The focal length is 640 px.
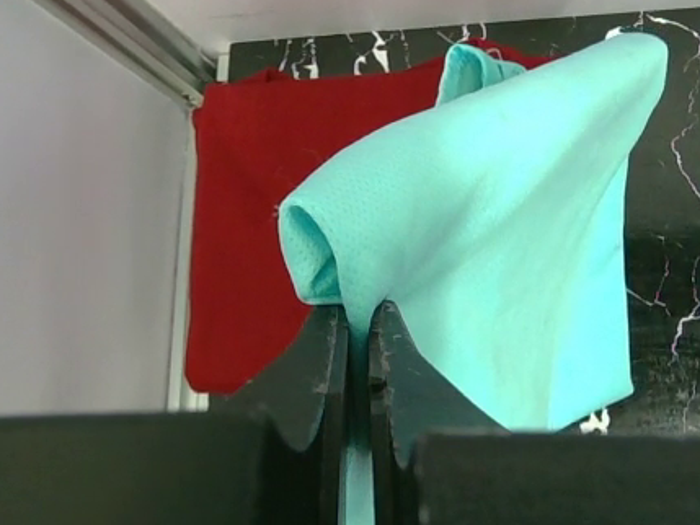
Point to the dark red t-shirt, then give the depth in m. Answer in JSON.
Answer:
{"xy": [242, 211], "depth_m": 0.415}

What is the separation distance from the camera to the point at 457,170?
0.153 meters

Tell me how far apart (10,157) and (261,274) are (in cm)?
15.5

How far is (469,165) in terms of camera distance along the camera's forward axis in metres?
0.157

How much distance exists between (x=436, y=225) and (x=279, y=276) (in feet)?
0.865

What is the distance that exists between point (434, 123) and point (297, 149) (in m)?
0.265

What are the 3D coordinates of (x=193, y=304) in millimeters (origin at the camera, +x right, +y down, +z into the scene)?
(-100, 26, 413)

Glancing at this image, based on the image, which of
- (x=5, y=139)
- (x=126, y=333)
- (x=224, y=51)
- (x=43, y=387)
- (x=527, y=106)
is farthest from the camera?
(x=224, y=51)

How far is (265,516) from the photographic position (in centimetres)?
4.1

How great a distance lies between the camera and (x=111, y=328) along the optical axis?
41.3 cm

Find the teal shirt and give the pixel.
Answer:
[508,245]

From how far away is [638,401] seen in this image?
364 millimetres

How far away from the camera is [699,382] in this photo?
357 mm

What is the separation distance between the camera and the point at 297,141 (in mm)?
412

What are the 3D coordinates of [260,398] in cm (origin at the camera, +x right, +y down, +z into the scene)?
(-1.2, 1.9, 8.8)

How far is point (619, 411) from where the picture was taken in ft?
1.201

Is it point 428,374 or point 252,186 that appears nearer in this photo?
point 428,374

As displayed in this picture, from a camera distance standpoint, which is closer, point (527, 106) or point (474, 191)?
point (474, 191)

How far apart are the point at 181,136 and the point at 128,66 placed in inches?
3.05
